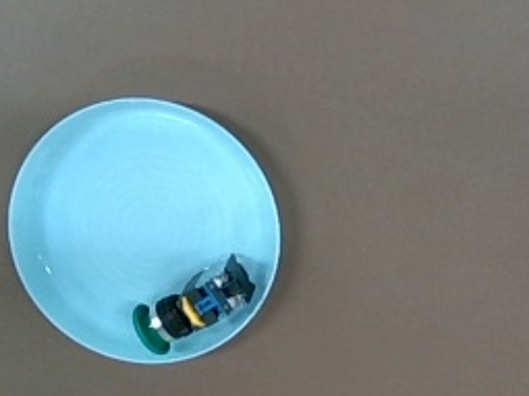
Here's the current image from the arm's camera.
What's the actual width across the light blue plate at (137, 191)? 7.3 inches
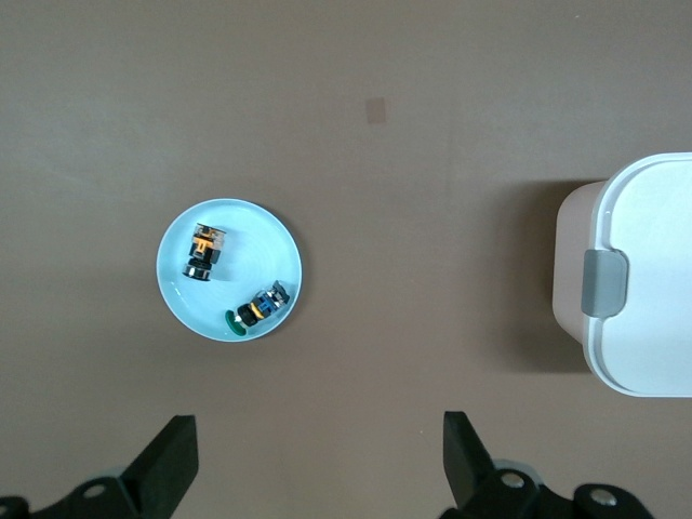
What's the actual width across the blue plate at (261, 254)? 7.3 inches
